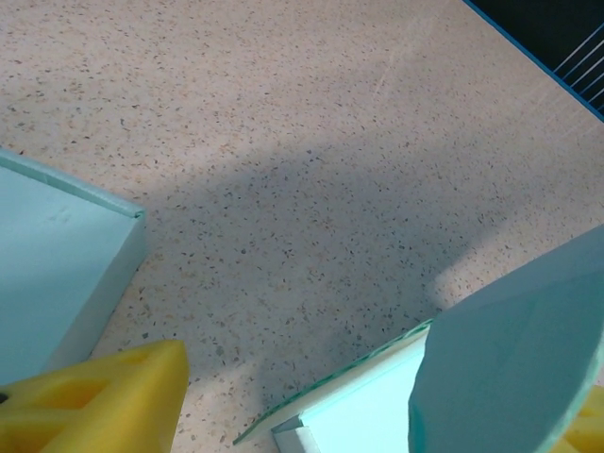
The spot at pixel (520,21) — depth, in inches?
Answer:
Looks like 24.3 inches.
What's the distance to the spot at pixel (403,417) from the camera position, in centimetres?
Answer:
Looks like 21.0 centimetres.
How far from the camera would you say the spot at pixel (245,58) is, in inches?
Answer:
I'd estimate 13.3 inches.
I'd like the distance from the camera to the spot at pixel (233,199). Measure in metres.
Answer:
I'd say 0.252 metres.
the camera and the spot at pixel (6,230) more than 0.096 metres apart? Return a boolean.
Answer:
True
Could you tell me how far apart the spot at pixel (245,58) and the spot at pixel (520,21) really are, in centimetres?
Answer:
About 54.3 centimetres apart.
